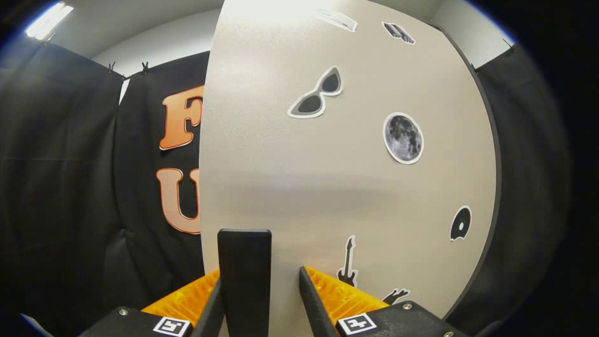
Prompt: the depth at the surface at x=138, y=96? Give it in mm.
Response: Looks like 792 millimetres.

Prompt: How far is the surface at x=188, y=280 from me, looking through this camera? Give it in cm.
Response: Looks like 69.5 centimetres.

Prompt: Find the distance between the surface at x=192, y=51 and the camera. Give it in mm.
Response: That's 842 millimetres.

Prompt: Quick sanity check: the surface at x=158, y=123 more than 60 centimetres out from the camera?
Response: Yep

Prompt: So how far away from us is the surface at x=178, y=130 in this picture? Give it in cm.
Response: 76.3 centimetres from the camera.

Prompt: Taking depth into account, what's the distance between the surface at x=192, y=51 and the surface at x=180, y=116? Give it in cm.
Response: It's about 48.3 centimetres.

